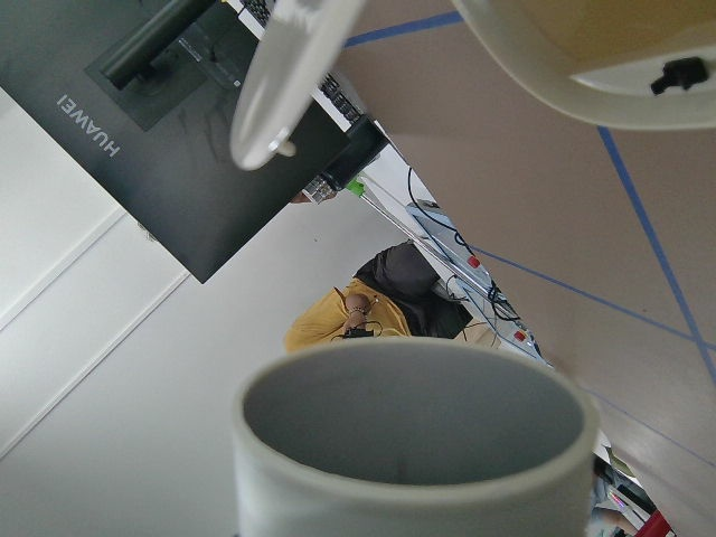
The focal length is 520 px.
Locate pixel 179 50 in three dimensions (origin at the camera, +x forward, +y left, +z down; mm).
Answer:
(756, 263, -316)

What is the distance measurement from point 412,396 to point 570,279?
1.890ft

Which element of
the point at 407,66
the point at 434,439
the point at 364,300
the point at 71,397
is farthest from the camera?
the point at 71,397

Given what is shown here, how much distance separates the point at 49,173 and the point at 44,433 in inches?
49.99

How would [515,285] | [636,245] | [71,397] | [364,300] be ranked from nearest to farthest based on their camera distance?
[636,245], [515,285], [364,300], [71,397]

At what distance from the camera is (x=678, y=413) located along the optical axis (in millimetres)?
749

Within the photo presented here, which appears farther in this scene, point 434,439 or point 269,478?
point 434,439

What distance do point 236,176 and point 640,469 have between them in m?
1.132

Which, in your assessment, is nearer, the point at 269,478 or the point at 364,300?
the point at 269,478

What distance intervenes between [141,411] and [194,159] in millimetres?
2319

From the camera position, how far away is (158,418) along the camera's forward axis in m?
2.735

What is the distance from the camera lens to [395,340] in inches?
6.19

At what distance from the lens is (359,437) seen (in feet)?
0.516

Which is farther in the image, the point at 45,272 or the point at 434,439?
the point at 45,272

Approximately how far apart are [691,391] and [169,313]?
2.427 meters

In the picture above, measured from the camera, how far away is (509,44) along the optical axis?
188mm

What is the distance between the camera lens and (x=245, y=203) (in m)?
0.769

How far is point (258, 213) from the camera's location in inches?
30.46

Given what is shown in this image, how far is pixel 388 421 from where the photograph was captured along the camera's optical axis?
0.516 feet

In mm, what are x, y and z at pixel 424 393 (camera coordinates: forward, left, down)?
(156, -20, 38)

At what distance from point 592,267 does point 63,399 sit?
2.669 meters

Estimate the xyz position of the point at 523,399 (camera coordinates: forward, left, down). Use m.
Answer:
(0.139, -0.044, 0.036)

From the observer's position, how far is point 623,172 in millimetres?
422
